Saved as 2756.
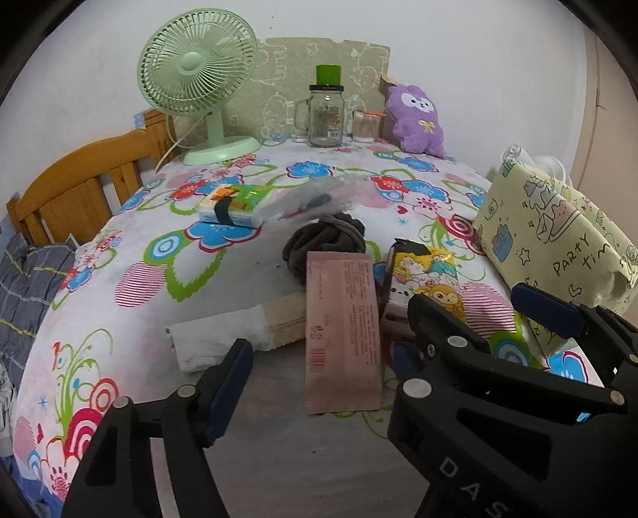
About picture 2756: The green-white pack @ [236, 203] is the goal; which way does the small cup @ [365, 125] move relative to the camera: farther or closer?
Closer
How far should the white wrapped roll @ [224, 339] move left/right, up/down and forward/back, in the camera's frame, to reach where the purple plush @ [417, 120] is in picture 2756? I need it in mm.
Right: 274 mm, up: 399 mm and forward: 325 mm
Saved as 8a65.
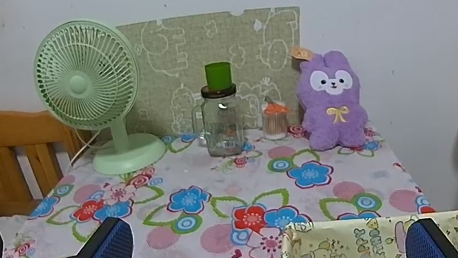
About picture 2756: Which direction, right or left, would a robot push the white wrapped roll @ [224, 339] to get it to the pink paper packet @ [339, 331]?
Right
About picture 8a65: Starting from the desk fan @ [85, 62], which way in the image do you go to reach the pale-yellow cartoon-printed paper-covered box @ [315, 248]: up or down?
Down
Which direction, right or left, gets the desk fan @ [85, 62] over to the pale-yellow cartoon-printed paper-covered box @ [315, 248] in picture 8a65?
Right
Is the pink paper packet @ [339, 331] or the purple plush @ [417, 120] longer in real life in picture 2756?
The purple plush
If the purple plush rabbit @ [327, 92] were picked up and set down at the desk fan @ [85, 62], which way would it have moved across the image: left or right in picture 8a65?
Left
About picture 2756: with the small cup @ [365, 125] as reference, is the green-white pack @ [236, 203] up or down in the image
Down
